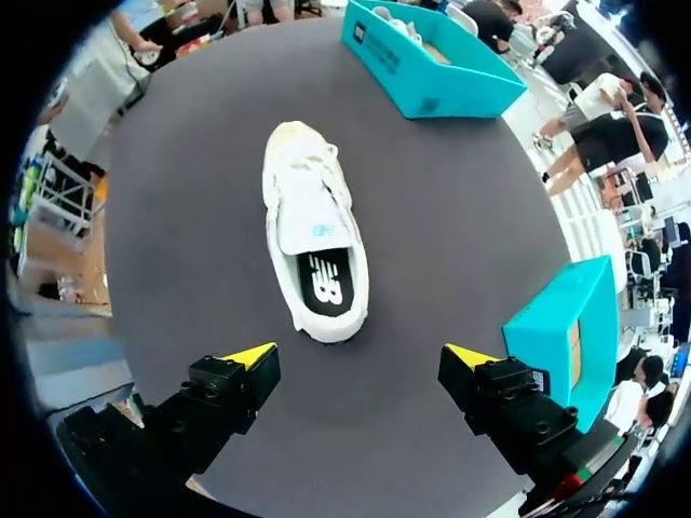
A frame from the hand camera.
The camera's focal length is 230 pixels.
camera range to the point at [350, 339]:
28.6 cm
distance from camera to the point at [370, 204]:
31.7 cm
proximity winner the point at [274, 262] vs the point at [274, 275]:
the point at [274, 262]
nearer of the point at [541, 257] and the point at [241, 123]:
the point at [241, 123]
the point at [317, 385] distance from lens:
26.9 cm
